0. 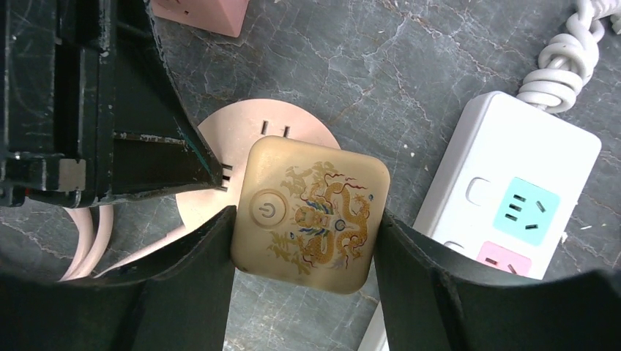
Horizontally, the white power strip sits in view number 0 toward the right.
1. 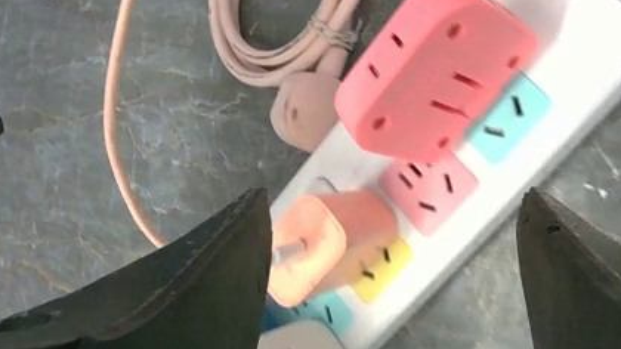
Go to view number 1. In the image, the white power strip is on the right.
